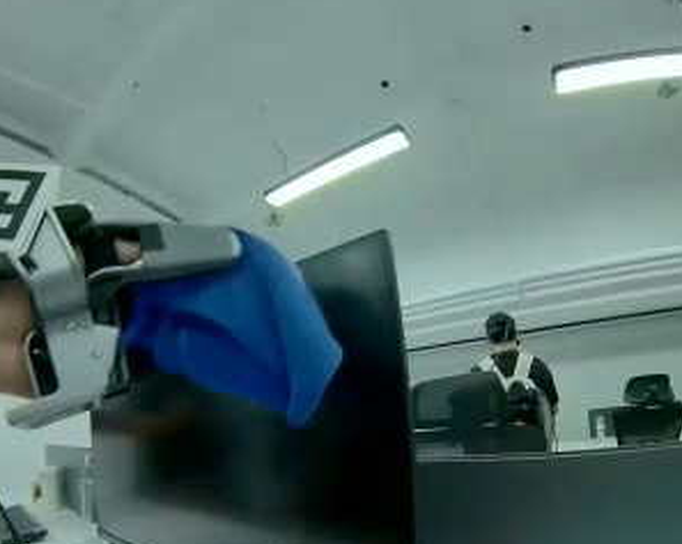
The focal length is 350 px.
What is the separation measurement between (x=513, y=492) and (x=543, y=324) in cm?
331.2

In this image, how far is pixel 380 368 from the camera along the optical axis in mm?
261

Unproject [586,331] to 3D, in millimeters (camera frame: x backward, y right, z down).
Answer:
(-2998, 2328, 425)

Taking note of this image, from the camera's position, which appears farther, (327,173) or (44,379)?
(327,173)

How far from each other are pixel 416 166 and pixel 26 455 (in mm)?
3865

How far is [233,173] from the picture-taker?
3304mm

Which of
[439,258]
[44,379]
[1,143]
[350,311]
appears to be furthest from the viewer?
[439,258]

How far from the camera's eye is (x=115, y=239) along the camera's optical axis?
0.625ft

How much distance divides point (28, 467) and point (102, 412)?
1.963 meters

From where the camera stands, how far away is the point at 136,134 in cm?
269.4

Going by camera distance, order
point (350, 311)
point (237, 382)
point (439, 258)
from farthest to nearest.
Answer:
point (439, 258) → point (350, 311) → point (237, 382)

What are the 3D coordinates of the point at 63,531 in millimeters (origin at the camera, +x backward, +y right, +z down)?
(-632, -833, 726)

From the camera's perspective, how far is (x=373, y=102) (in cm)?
280.1

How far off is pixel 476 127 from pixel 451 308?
1.568m

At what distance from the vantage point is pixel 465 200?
356.0 cm

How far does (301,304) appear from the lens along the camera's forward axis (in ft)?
0.743

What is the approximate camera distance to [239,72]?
8.025 ft

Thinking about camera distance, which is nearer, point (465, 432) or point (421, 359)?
point (465, 432)

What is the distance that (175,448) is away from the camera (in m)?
0.356

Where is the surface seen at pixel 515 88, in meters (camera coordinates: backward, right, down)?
(-2.634, 1.345, -1.469)

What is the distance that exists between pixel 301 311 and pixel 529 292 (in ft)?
10.008

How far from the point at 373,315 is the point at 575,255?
3.297 metres

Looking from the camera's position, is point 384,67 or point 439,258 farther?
point 439,258
